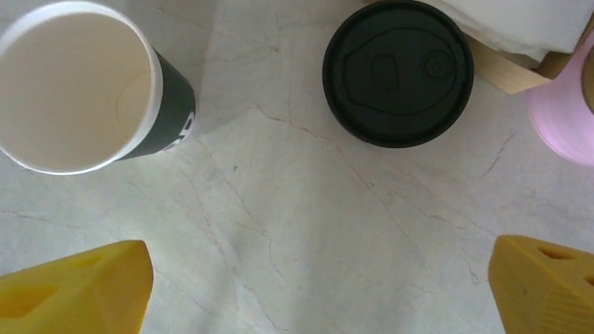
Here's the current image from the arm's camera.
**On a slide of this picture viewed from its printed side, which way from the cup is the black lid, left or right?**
Right.

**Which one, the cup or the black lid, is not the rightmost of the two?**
The cup.

